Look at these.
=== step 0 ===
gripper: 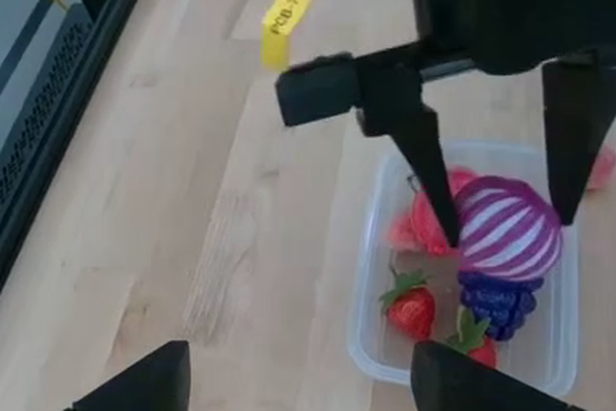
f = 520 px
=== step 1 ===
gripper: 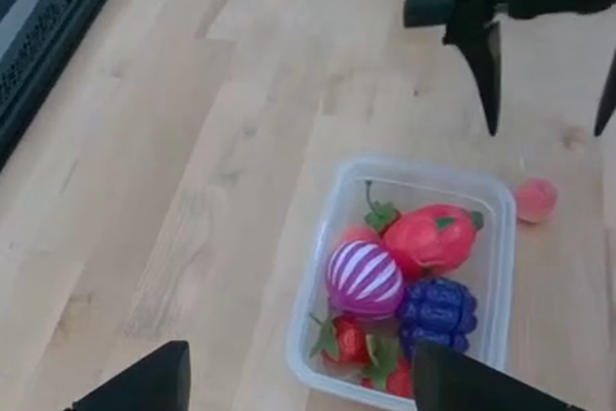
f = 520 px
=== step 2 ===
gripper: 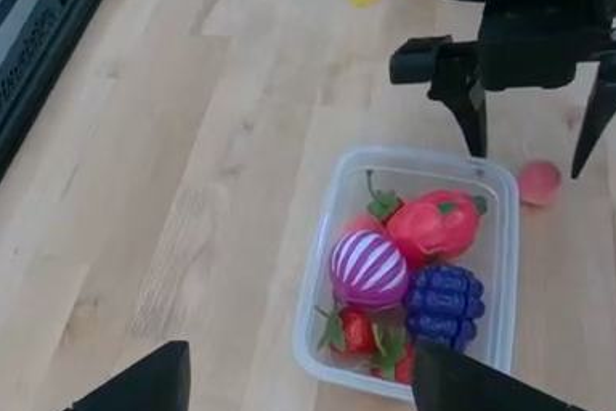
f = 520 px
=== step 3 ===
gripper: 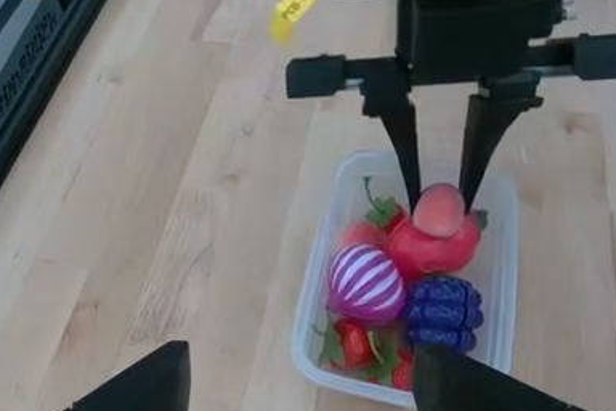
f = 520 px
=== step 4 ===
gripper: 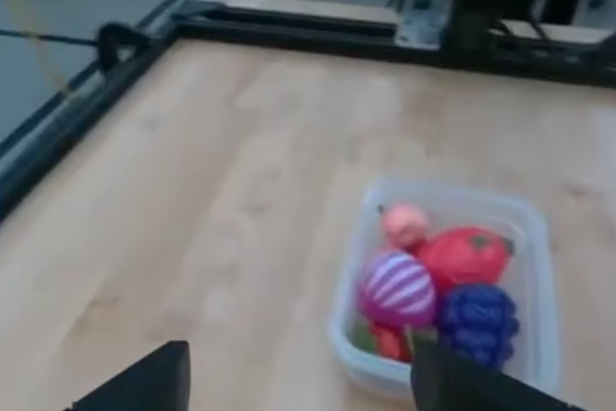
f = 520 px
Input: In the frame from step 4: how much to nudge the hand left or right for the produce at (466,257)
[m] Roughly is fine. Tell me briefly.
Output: Best guess: 0.13 m right.
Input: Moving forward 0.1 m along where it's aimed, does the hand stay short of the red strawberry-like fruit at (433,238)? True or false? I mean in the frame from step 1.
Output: True
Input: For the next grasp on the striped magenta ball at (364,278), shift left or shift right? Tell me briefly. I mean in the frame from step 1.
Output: Right, I think.
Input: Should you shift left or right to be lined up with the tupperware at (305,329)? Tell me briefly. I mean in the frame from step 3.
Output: I'd say right.
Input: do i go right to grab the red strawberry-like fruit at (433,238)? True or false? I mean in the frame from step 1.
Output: True
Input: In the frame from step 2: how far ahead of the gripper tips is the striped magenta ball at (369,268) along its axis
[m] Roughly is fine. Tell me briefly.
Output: 0.21 m more.
